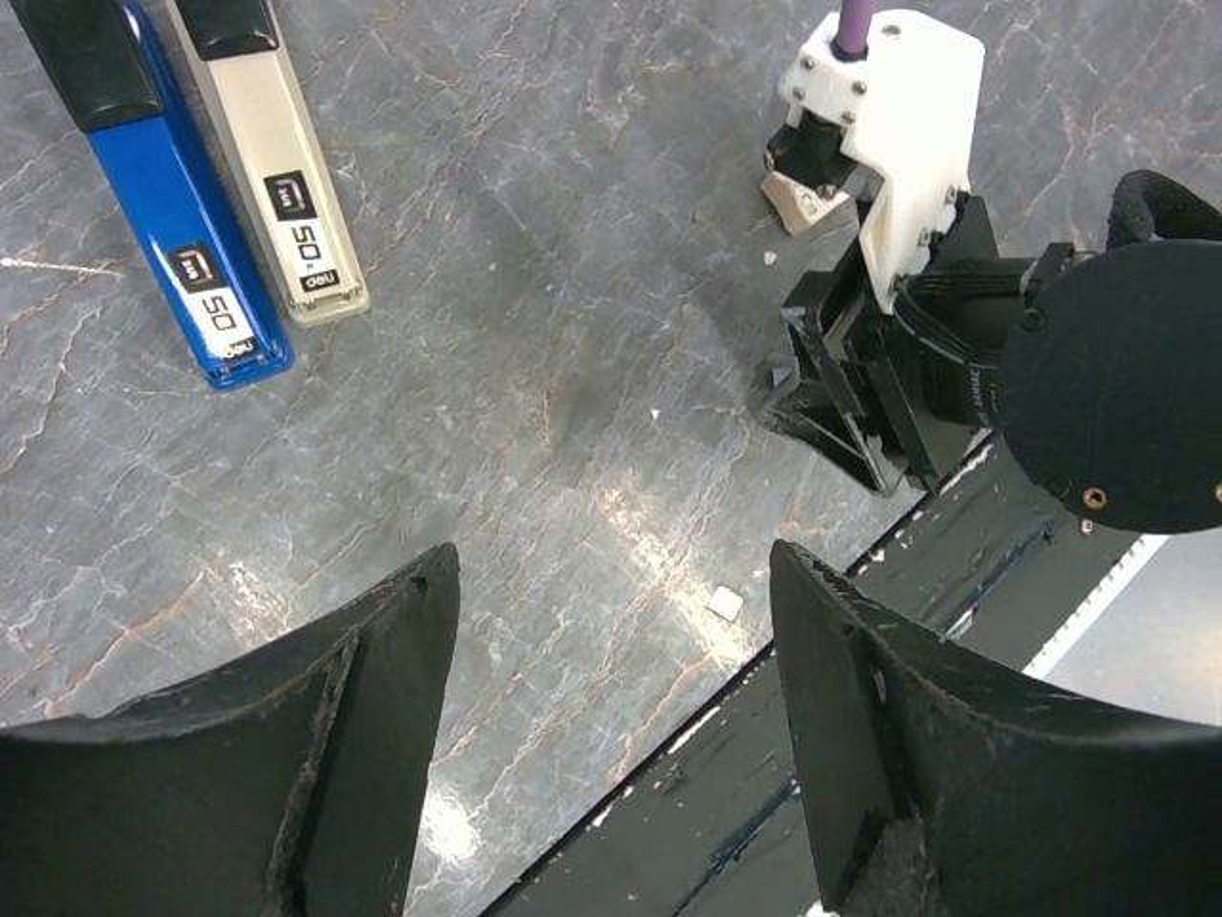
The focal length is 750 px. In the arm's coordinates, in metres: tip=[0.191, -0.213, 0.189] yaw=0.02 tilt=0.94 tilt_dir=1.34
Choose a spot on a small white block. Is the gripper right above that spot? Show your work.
Small white block: at (728, 602)
Spot straight below the gripper: (482, 521)
Offset right in the image ≈ 0.117 m
Offset up in the image ≈ -0.041 m
Image right, in the arm's axes = (cos(yaw), sin(yaw)) = (cos(0.02), sin(0.02)) = (1.000, 0.020)
Image up, in the arm's axes = (-sin(yaw), cos(yaw)) = (-0.020, 1.000)
Move = offset right · image right + offset up · image up = 0.117 · (1.000, 0.020) + (-0.041) · (-0.020, 1.000) = (0.118, -0.039) m
Goal = tip + move = (0.191, -0.213) + (0.118, -0.039) = (0.309, -0.252) m
Distance to move = √(0.118² + (-0.039)²) = 0.124 m
Lined up (within 0.02 m)? 0.124 ≥ 0.02, so no
